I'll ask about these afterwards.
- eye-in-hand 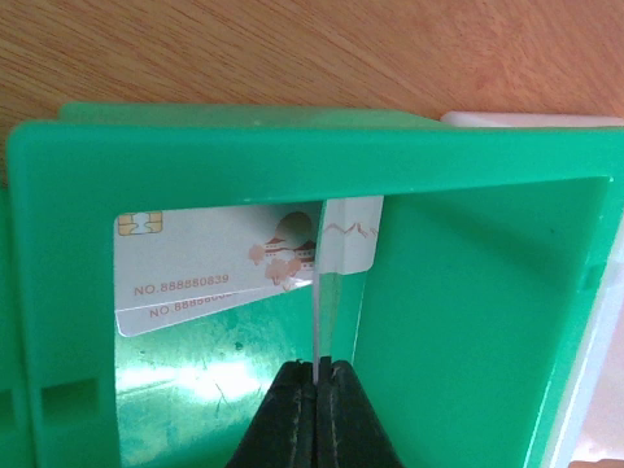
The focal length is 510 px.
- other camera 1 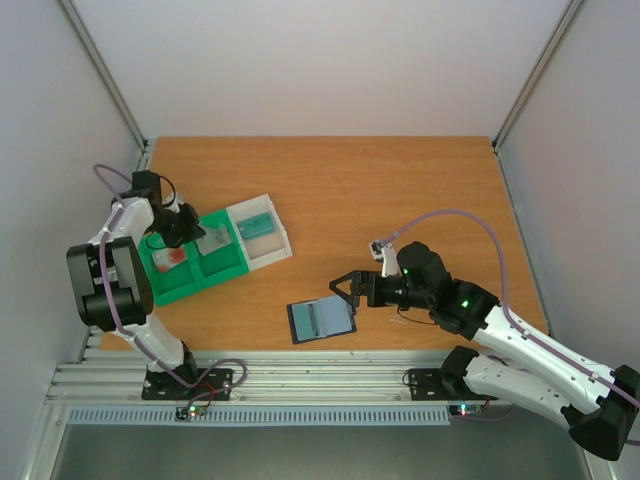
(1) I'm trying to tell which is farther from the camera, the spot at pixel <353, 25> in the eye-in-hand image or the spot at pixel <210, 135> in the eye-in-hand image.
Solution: the spot at pixel <353, 25> in the eye-in-hand image
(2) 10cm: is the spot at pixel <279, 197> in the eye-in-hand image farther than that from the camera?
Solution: no
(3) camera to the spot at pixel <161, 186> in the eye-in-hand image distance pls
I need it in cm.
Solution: 6.1cm
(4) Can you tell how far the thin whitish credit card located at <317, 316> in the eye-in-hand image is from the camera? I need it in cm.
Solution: 17.7cm
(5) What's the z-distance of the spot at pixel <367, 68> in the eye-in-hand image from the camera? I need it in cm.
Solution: 15.9cm
